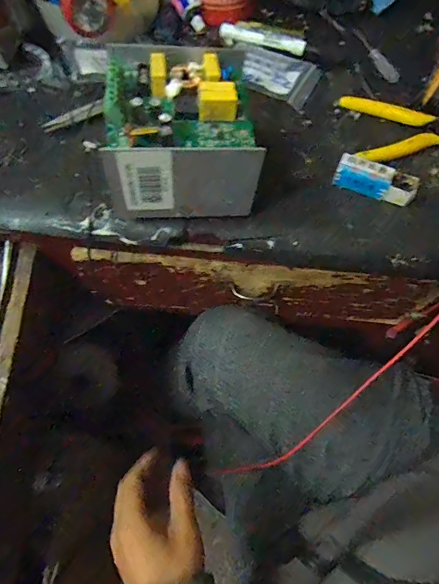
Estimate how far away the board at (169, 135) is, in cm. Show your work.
Edges: (181, 46), (181, 218)
True size ~ 13.7 cm
Size in the image = 218 - 46 = 172 px
Focal length ~ 390 px
Distance from the camera = focal length * true size / size in the image = 390 * 13.7 / 172 = 31.1 cm
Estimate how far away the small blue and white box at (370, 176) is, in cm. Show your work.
Edges: (336, 167), (416, 194)
True size ~ 7.4 cm
Size in the image = sqrt((416 - 336)**2 + (194 - 167)**2) = 84 px
Distance from the camera = focal length * true size / size in the image = 390 * 7.4 / 84 = 34.4 cm
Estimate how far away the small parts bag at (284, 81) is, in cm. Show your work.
Edges: (235, 46), (316, 85)
True size ~ 9.5 cm
Size in the image = sqrt((316 - 235)**2 + (85 - 46)**2) = 90 px
Distance from the camera = focal length * true size / size in the image = 390 * 9.5 / 90 = 41.2 cm
